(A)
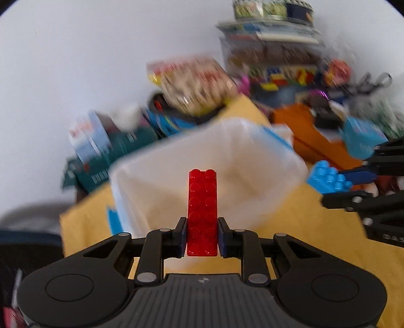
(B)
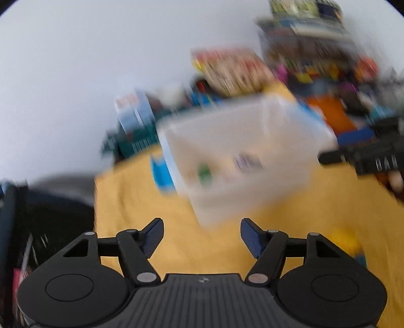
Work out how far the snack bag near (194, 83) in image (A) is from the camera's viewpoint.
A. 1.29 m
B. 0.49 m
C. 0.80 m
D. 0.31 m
B
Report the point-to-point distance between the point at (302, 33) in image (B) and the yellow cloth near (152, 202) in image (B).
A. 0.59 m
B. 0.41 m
A
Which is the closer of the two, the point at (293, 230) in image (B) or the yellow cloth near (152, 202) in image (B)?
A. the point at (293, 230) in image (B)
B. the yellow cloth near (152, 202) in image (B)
A
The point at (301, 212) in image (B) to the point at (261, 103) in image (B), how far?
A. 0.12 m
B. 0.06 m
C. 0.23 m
C
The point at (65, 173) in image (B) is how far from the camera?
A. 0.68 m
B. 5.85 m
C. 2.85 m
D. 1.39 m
A
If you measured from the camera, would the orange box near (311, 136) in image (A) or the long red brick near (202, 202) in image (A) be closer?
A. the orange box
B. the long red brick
B
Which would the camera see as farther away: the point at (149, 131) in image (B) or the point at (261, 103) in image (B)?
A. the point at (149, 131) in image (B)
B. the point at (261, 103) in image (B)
A
